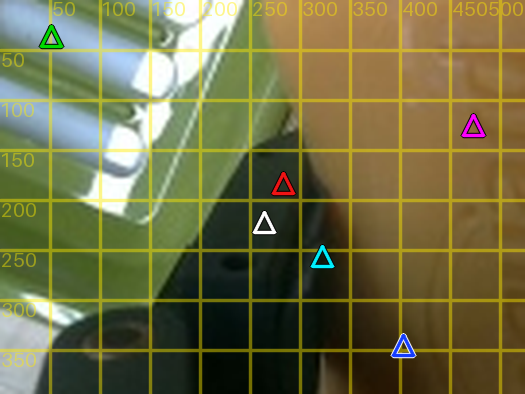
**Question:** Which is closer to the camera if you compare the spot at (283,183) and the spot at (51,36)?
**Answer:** The spot at (283,183).

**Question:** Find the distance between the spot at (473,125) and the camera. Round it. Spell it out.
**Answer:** Seven centimetres.

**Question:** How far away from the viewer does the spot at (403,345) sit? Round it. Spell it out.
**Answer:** Eight centimetres.

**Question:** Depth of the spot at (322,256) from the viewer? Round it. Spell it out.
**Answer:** Eight centimetres.

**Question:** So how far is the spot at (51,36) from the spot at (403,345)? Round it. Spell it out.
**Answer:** Twelve centimetres.

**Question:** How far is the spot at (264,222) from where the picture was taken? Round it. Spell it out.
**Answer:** Eight centimetres.

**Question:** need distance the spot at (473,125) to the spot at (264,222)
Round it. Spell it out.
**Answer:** Two centimetres.

